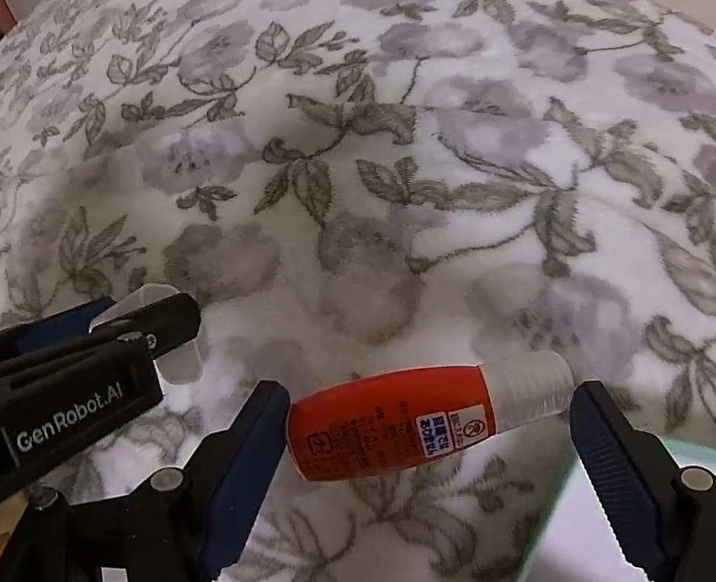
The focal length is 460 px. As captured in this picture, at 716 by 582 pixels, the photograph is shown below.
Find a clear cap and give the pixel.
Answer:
[529,389]

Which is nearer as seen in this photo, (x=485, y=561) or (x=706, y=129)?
(x=485, y=561)

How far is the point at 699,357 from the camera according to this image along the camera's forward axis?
0.153 m

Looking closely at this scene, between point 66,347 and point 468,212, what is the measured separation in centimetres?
16.7

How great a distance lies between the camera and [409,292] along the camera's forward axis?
190 mm

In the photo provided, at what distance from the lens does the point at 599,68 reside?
0.730ft

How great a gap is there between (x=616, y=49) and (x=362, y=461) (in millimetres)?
279

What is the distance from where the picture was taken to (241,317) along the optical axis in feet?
0.659

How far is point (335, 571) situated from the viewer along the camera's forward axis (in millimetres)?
153

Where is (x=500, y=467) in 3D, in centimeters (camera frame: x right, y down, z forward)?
(5.1, 6.7, 15.7)

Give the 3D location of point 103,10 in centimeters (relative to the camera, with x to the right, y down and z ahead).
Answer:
(-29.5, -29.6, 37.8)

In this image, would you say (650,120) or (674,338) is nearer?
(674,338)

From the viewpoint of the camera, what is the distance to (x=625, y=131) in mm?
202

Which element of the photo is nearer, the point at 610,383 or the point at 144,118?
the point at 610,383

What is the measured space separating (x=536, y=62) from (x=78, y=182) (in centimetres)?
29.4

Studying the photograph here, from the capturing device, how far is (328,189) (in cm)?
21.7

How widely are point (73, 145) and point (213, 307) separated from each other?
0.655 feet

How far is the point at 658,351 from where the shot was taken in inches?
6.26
